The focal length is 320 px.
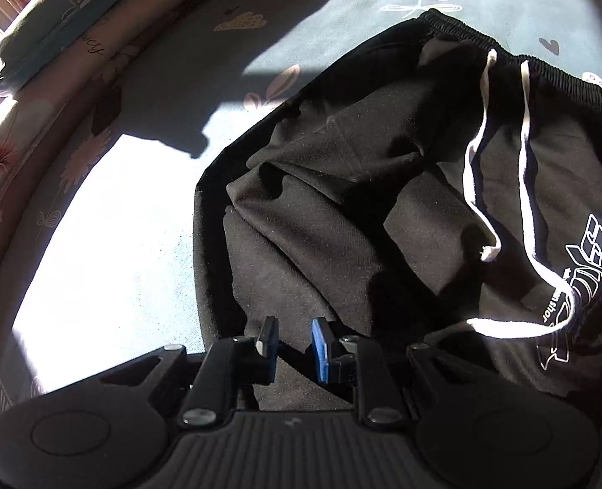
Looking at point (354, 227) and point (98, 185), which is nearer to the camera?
point (354, 227)

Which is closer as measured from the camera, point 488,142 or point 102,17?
point 488,142

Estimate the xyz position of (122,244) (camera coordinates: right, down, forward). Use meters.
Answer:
(-0.213, -0.001, 0.337)

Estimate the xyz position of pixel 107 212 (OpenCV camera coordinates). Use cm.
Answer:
(-26.4, -4.5, 37.4)

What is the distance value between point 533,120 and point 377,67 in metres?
0.174

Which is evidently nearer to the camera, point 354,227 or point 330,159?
point 354,227

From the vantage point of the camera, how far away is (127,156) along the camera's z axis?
41.4 cm

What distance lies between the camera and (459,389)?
6.4 cm

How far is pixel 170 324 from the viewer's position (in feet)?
0.895

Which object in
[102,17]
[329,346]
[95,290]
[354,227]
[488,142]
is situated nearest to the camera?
[329,346]

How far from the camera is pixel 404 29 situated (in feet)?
1.008

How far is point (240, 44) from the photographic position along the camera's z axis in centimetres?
44.1

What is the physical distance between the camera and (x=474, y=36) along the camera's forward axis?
0.263 metres

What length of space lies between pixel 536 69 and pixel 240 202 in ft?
1.091

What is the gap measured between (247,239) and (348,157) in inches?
4.45

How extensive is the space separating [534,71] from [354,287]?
0.986 ft

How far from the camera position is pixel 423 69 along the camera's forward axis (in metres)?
0.253

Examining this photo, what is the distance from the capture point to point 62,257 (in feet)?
1.244

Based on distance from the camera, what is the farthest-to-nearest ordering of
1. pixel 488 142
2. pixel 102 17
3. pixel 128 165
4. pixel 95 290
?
pixel 102 17
pixel 128 165
pixel 95 290
pixel 488 142

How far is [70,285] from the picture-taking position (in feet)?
1.135

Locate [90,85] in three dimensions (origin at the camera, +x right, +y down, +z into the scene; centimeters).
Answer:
(-49.1, -37.6, 55.1)

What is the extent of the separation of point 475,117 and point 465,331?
0.639ft

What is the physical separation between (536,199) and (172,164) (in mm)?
390
